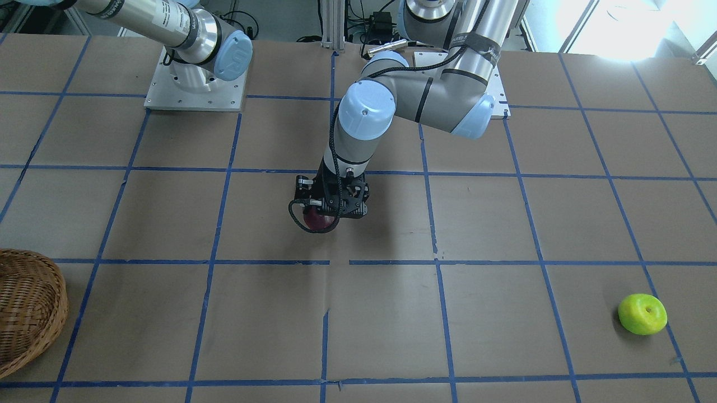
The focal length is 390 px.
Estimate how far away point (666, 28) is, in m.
2.512
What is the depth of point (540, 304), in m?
0.829
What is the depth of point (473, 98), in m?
0.603
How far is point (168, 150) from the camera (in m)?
0.985
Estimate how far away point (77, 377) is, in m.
0.717
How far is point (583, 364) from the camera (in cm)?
77.2
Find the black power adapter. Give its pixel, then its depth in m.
(378, 25), 2.231 m
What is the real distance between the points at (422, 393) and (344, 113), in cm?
53.5
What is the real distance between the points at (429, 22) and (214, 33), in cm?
49.6
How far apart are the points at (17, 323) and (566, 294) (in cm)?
110.0
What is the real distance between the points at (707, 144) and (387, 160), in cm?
89.9
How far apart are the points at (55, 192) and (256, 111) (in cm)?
50.4
